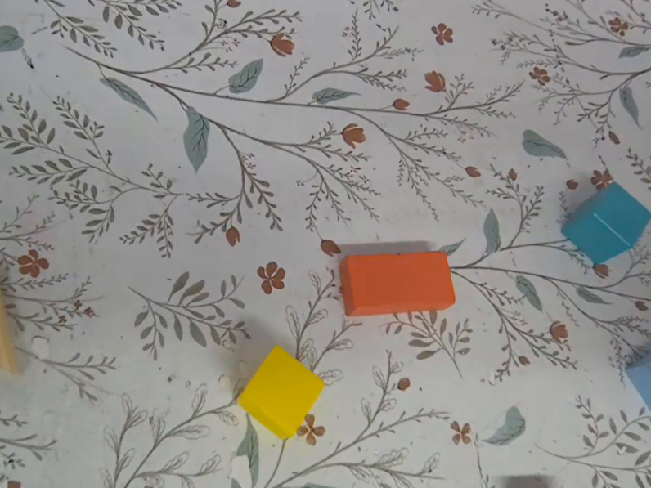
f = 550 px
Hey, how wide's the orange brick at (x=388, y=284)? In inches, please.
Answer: approx. 1.2 in
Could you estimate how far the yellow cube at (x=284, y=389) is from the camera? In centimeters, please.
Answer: approx. 26.3 cm
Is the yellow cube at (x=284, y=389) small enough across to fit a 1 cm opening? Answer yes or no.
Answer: no
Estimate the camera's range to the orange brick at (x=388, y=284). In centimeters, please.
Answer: approx. 30.5 cm
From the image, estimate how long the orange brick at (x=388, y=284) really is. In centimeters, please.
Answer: approx. 6.4 cm
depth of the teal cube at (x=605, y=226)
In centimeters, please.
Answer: approx. 32.5 cm
